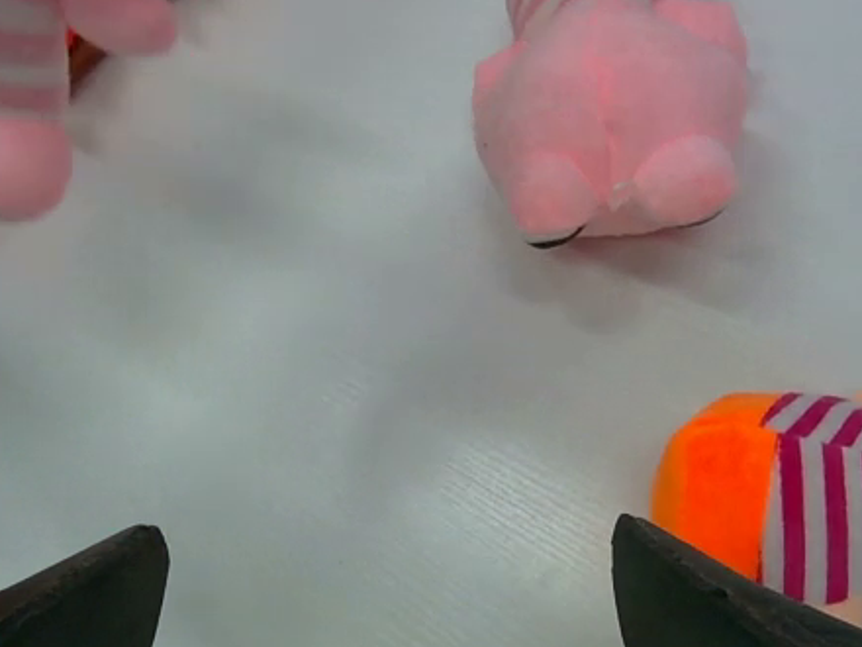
**How far should I advance the hand so its fingertips are level with the pink pig at (612,104), in mm? Return JSON.**
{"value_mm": 207}

**Is the pink pig at (612,104) on the gripper's right or left side? Return JSON.**
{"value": "right"}

